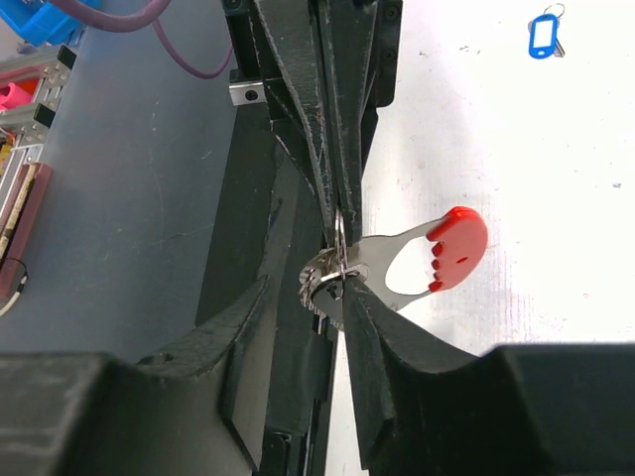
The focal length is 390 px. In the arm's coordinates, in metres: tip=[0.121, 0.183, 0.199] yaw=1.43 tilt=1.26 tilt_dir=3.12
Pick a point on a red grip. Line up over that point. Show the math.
Red grip: pixel (461, 235)
Spot straight below the gripper: (310, 287)
Error right in the image ≈ 0.057 m
Error up in the image ≈ 0.023 m
Image right, in the arm's axes = (cos(yaw), sin(yaw)) = (cos(1.43), sin(1.43)) = (0.140, 0.990)
Image up, in the arm's axes = (-sin(yaw), cos(yaw)) = (-0.990, 0.140)
Move = error right × image right + error up × image up = 0.057 × (0.140, 0.990) + 0.023 × (-0.990, 0.140) = (-0.015, 0.060) m
New position = tip + move = (0.121, 0.183) + (-0.015, 0.060) = (0.106, 0.243) m
Distance to move = √((-0.015)² + 0.060²) = 0.062 m
Lined up to begin with (within 0.02 m)? 0.062 ≥ 0.02, so no
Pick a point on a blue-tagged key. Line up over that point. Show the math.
Blue-tagged key: pixel (543, 29)
Spot straight below the gripper: (310, 287)
Error right in the image ≈ 0.164 m
Error up in the image ≈ 0.286 m
Image right, in the arm's axes = (cos(yaw), sin(yaw)) = (cos(1.43), sin(1.43)) = (0.140, 0.990)
Image up, in the arm's axes = (-sin(yaw), cos(yaw)) = (-0.990, 0.140)
Move = error right × image right + error up × image up = 0.164 × (0.140, 0.990) + 0.286 × (-0.990, 0.140) = (-0.260, 0.202) m
New position = tip + move = (0.121, 0.183) + (-0.260, 0.202) = (-0.139, 0.385) m
Distance to move = √((-0.260)² + 0.202²) = 0.329 m
Lined up to begin with (within 0.02 m)? 0.329 ≥ 0.02, so no
